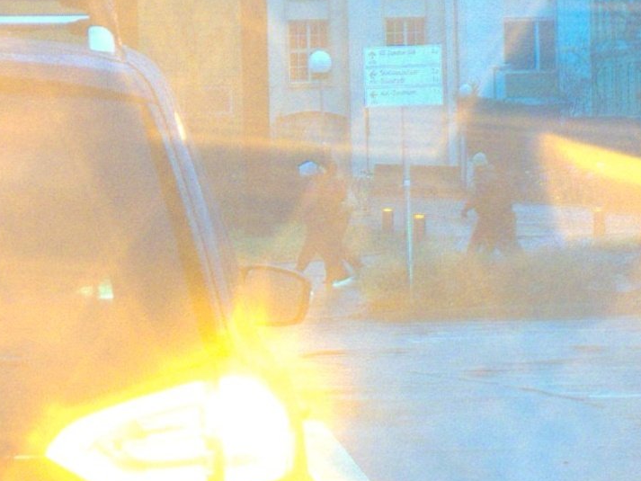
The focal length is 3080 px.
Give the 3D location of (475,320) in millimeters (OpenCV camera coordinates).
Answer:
(636, 328, 12743)

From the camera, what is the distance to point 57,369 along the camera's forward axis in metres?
4.77

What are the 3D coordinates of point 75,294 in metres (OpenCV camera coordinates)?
(-0.38, 0.08, 4.75)

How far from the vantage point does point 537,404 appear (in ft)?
41.8

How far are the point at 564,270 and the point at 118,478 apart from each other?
8088mm

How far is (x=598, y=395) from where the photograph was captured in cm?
1274

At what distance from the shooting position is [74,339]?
4748mm

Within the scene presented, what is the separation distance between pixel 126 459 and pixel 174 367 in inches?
8.3

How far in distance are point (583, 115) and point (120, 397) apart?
814cm

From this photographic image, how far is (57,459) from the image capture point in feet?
15.6

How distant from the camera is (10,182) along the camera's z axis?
4.73 meters

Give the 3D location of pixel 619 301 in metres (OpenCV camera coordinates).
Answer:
(1.23, 0.25, 12.78)

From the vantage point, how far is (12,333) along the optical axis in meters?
4.74

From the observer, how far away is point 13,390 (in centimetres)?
472

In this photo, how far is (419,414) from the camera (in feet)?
41.5
